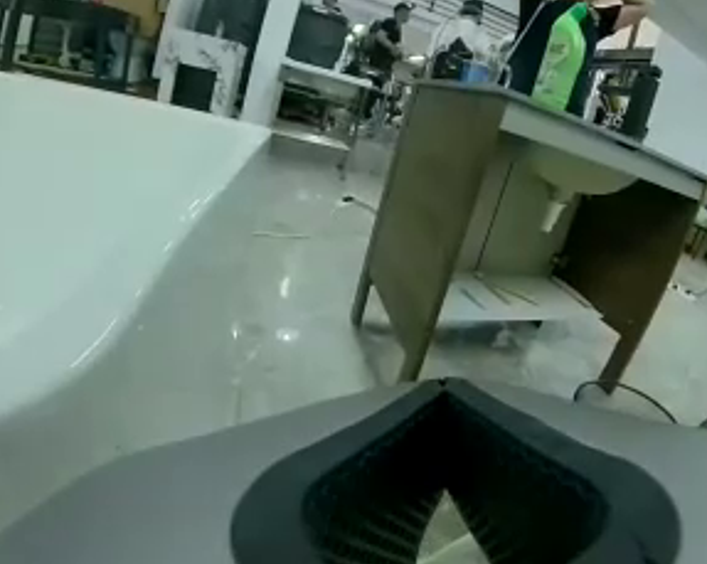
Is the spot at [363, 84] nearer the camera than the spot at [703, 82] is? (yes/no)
Yes.
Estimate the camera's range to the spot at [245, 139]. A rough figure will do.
0.6 meters.
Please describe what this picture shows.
A tilted view of an indoor workspace shows a wood-sided vanity with a basin beneath its top and a green bottle on it, a glossy white surface on the left, people in the background, and a dark gripper part in the foreground.
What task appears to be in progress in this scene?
Possibly cleaning bathroom fixtures, though unclear.
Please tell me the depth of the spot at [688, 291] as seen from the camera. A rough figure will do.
2.1 meters.
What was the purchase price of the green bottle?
The photo cannot show its price.
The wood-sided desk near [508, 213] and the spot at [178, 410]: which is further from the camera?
The wood-sided desk near [508, 213].
